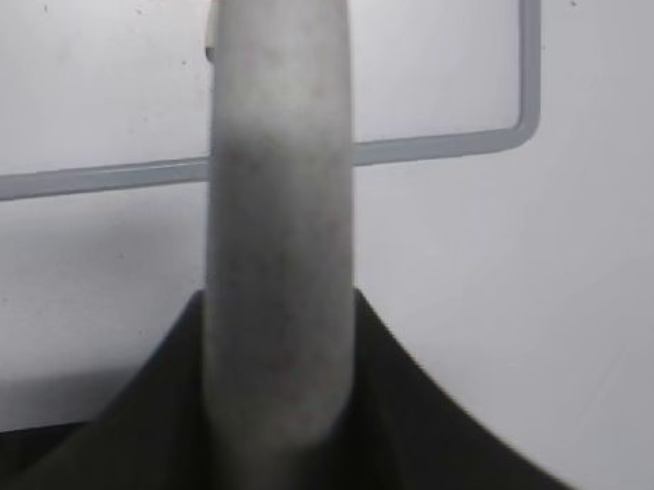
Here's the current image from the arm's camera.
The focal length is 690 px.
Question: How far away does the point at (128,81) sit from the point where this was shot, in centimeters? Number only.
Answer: 22.7

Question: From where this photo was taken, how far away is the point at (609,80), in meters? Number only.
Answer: 0.259

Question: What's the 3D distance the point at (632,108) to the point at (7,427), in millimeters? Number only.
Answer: 262

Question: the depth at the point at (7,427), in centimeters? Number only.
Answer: 25.6

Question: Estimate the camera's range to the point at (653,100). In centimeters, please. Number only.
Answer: 26.4

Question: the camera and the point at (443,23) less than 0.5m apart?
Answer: Yes.

